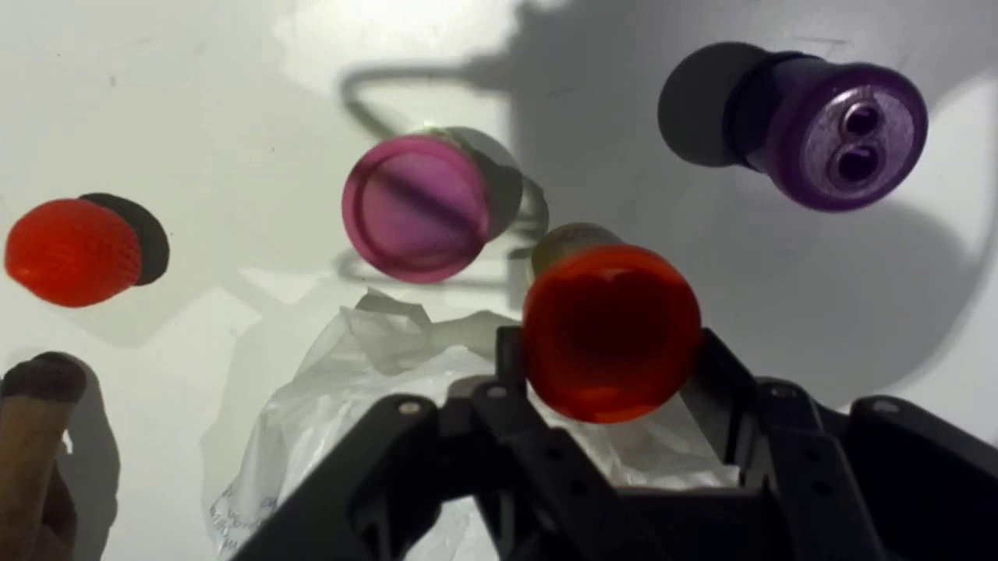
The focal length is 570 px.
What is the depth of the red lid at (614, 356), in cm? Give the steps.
Real span: about 5.0 cm
Edge pixels: (604, 246), (621, 422)
Apparent span = sqrt((621 - 604)^2 + (422 - 246)^2) = 177 px
Depth = focal length * real span / apparent span = 570 * 5.0 / 177 = 16.1 cm
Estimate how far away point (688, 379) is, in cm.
16.2
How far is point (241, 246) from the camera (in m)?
0.259
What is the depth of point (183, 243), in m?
0.259
